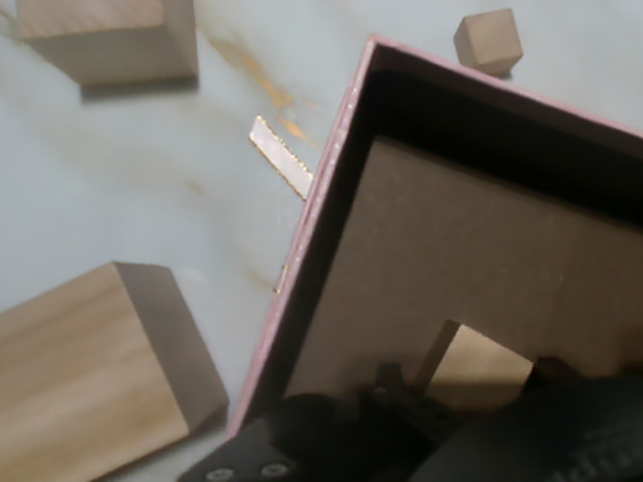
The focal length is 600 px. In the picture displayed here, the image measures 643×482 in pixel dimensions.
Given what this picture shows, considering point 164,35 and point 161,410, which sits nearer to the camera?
point 161,410

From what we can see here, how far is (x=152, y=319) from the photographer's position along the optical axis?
0.202 metres

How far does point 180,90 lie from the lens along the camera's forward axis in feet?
0.834

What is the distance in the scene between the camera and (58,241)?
25.1cm

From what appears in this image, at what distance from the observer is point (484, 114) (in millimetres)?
191

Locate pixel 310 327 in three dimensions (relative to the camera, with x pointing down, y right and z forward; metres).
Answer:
(0.034, -0.004, 0.238)

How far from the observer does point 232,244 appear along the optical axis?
0.816 feet

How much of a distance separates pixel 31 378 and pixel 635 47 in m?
0.258

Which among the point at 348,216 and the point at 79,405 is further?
the point at 348,216

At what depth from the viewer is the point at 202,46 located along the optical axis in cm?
25.5

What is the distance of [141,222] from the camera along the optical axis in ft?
0.823

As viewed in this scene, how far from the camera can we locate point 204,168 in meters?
0.252

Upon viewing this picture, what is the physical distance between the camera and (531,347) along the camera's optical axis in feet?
0.769

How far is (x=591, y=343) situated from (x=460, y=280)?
58 mm

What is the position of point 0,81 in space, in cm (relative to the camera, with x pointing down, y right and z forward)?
(-6.5, -12.9, 25.7)

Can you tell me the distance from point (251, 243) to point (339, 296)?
0.139 ft

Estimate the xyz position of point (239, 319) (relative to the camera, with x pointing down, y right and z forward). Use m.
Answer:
(0.031, -0.033, 0.246)

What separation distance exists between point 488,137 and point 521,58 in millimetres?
65

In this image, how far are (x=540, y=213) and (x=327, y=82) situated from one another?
0.103 m

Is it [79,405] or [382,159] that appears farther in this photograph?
[382,159]

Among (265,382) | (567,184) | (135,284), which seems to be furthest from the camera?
(567,184)

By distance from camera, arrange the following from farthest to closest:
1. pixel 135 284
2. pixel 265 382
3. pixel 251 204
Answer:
pixel 251 204 > pixel 135 284 > pixel 265 382

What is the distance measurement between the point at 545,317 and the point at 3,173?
22.4 cm
